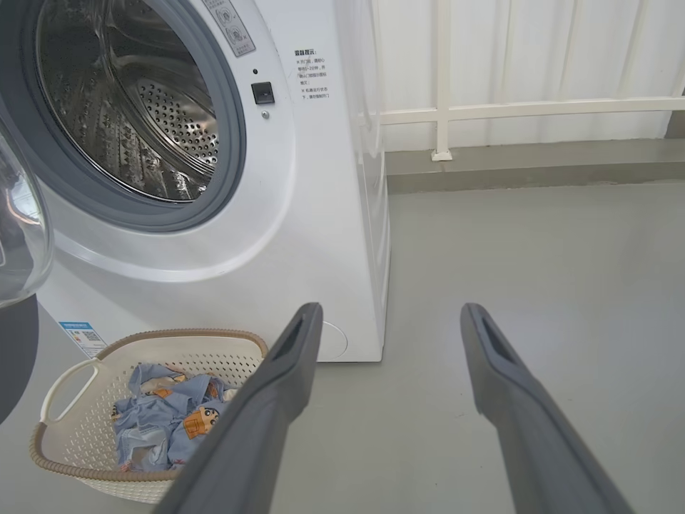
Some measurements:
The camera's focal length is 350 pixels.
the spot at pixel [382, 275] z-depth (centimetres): 65
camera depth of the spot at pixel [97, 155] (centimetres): 55
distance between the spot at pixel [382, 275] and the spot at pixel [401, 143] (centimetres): 74
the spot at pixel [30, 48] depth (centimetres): 43
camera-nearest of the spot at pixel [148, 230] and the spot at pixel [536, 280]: spot at pixel [148, 230]
